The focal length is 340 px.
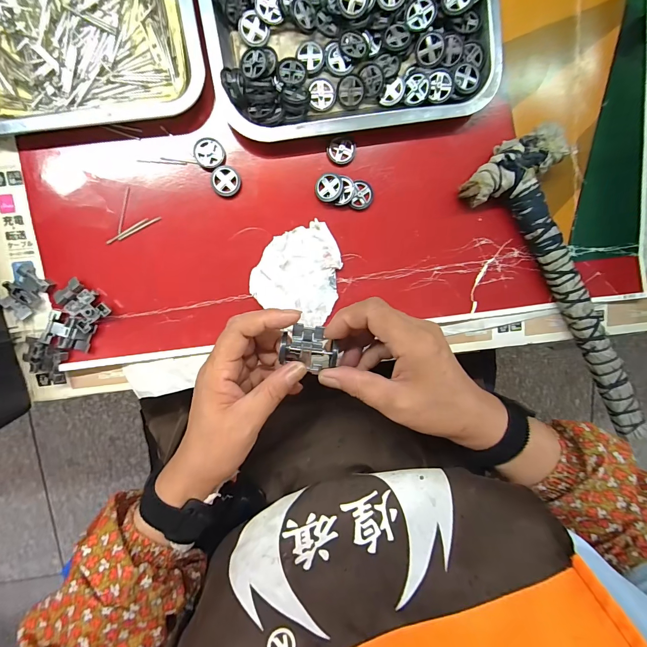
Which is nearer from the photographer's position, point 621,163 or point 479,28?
point 479,28

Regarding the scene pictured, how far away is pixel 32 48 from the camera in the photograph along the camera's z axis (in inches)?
11.51

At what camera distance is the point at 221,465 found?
0.849ft

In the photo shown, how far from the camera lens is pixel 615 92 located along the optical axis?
368 mm

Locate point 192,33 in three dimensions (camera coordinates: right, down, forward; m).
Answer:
(-0.112, -0.249, 0.292)

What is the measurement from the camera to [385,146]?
1.087 feet

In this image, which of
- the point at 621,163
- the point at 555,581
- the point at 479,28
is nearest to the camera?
the point at 555,581

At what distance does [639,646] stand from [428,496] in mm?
115

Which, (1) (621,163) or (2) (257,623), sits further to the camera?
(1) (621,163)

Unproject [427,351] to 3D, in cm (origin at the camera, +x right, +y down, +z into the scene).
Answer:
(7.3, 2.0, 24.0)

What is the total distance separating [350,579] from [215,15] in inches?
17.49

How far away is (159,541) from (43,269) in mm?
268

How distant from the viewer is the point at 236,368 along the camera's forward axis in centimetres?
27.3

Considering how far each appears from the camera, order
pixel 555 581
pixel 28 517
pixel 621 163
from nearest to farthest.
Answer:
pixel 555 581
pixel 621 163
pixel 28 517

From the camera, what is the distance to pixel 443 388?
0.243m

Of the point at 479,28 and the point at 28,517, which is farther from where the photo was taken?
the point at 28,517

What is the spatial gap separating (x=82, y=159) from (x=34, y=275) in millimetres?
118

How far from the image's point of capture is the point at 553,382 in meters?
1.106

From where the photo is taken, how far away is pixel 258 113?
0.305 metres

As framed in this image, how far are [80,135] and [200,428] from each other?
28.6 cm

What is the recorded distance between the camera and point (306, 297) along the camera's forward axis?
0.347 meters

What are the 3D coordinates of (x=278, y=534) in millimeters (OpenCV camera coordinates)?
(-31, 147, 238)

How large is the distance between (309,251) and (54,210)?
0.239 meters
